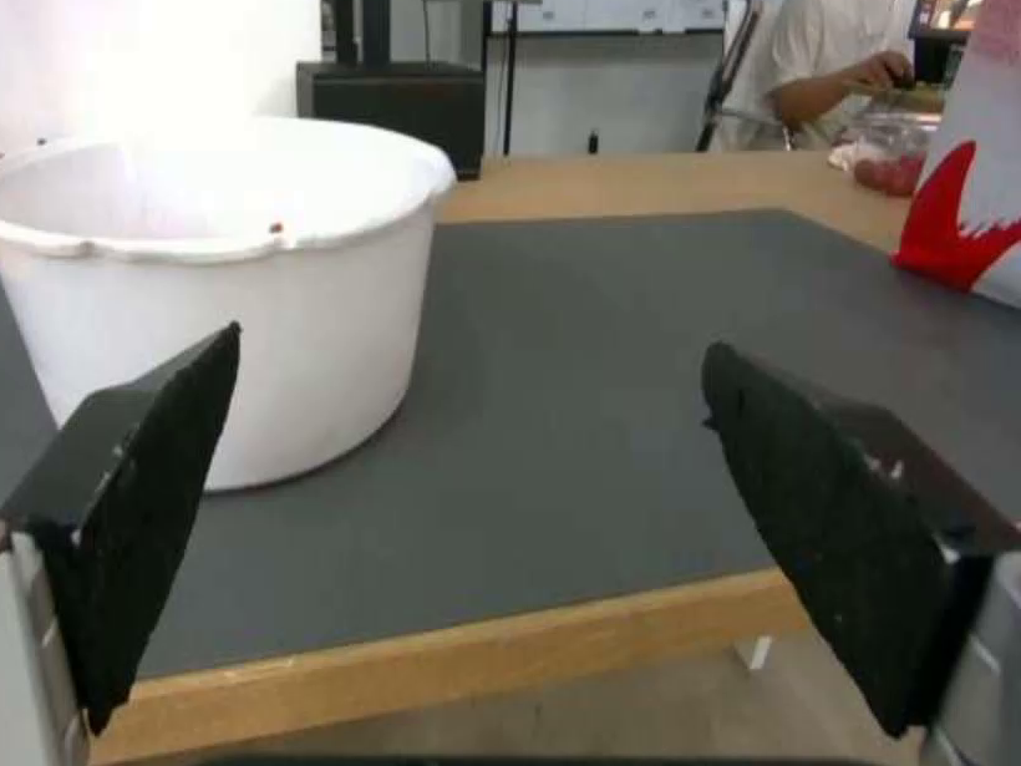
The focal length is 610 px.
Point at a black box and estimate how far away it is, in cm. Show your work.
Position in the image: (433, 102)
Opposite edges: (305, 117), (483, 121)
Size in the image = √((483 - 305)² + (121 - 117)²) = 178 px
Physical size ≈ 20.8 cm
Depth = focal length · physical size / size in the image = 610 · 20.8 / 178 = 71.3 cm
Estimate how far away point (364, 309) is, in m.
0.276
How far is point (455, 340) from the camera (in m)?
0.402
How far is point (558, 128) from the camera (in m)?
3.286
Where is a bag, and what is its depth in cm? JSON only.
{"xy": [960, 237], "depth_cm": 47.7}
